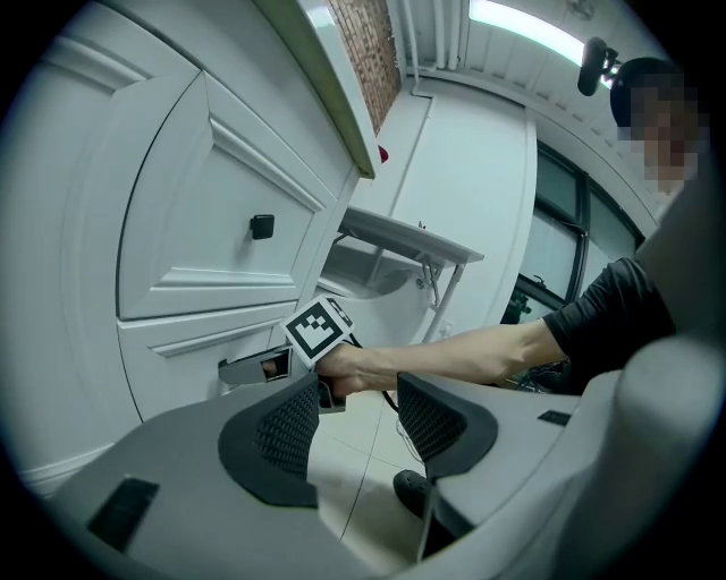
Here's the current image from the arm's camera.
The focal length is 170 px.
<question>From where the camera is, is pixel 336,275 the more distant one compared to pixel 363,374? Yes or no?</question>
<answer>yes</answer>
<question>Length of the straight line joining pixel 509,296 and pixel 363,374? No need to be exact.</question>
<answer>approximately 133 cm</answer>
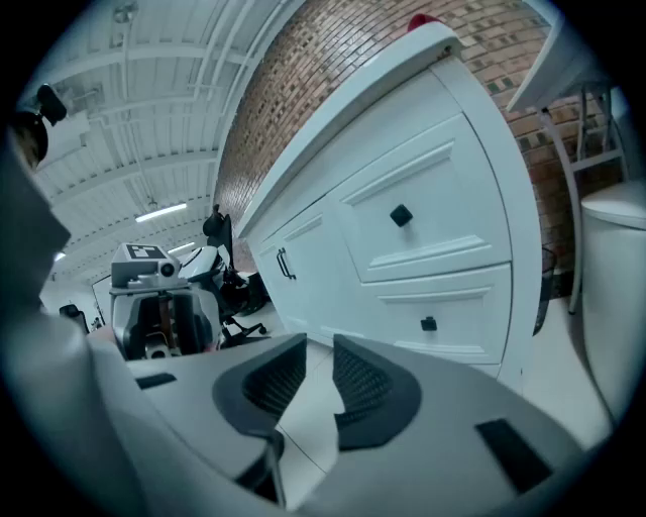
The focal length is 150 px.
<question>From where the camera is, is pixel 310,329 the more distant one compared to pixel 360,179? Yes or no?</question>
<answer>yes</answer>
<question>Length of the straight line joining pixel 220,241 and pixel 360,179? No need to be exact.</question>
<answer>approximately 104 cm</answer>
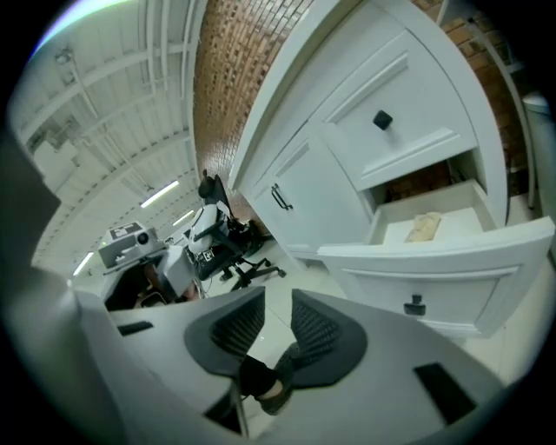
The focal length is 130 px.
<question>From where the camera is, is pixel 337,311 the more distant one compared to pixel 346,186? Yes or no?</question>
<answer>no</answer>
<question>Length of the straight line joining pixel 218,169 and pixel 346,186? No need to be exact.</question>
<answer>approximately 185 cm</answer>
